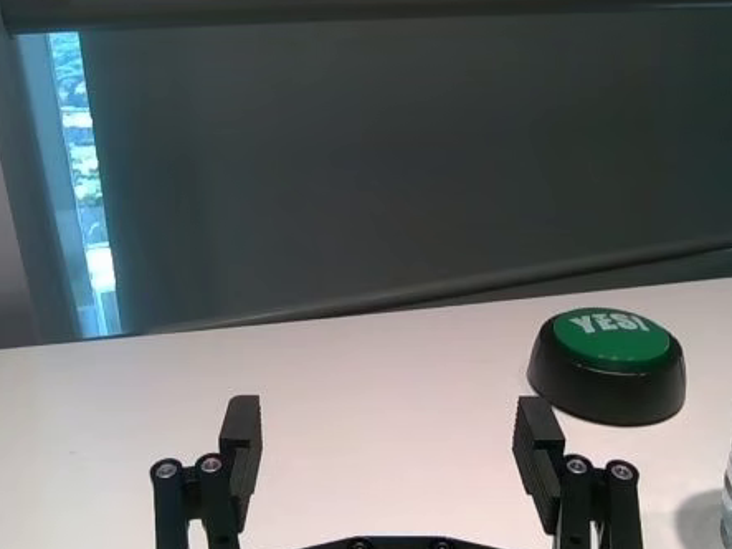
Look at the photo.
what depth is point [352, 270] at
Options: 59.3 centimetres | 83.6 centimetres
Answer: 83.6 centimetres
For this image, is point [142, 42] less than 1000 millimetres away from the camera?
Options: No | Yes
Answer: Yes
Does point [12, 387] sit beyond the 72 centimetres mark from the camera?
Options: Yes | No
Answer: No
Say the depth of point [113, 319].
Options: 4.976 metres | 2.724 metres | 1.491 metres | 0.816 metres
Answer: 0.816 metres
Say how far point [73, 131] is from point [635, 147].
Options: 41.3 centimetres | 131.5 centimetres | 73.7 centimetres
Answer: 73.7 centimetres
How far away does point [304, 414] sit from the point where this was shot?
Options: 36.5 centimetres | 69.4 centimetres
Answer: 36.5 centimetres
